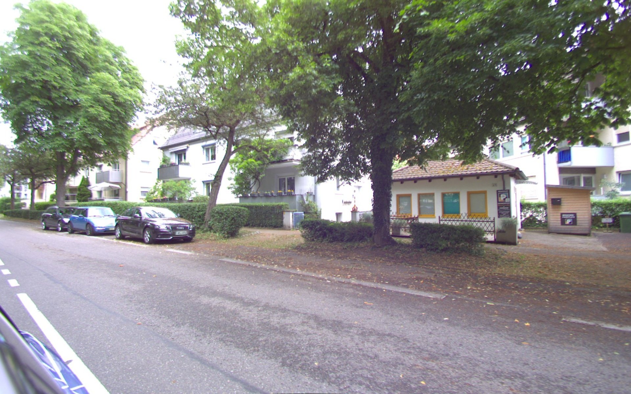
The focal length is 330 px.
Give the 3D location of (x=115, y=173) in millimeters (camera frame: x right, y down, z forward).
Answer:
(-20978, -2325, 35200)

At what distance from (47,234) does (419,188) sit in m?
19.6

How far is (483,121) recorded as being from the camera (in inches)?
410

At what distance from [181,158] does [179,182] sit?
2091 millimetres

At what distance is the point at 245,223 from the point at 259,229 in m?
4.53

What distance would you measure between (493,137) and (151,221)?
12073 mm

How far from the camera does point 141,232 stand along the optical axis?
12.8 meters

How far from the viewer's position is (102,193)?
38970 mm

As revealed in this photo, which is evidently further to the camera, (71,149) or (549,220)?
(71,149)

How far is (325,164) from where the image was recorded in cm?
1254

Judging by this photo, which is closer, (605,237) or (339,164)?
(339,164)

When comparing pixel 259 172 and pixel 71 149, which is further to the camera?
pixel 71 149

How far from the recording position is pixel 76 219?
56.0 ft

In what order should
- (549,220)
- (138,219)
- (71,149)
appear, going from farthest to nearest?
(71,149)
(549,220)
(138,219)

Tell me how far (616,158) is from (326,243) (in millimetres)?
18969

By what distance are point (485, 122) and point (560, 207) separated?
9081mm

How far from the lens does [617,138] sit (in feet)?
61.5

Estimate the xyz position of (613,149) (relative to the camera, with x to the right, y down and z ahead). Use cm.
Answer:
(1724, -255, 1869)

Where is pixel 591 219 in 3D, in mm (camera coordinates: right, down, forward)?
(12212, 999, 14273)

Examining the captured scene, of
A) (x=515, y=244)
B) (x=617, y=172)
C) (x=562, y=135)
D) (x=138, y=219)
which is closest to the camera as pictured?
(x=562, y=135)

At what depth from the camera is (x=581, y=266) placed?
25.4 ft

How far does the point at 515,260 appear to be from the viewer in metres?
8.44

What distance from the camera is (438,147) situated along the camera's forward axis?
12.6m
